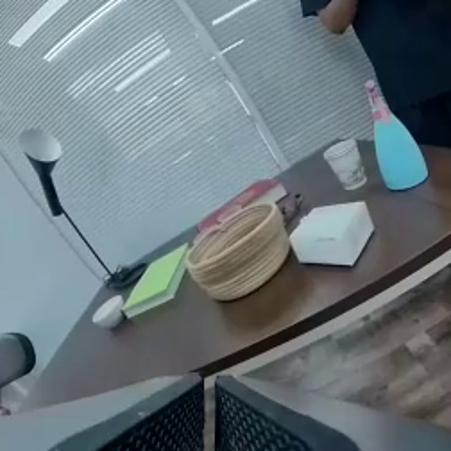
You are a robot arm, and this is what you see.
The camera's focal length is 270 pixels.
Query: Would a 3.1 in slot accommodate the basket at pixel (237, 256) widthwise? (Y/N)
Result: N
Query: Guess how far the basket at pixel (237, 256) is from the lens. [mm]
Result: 408 mm
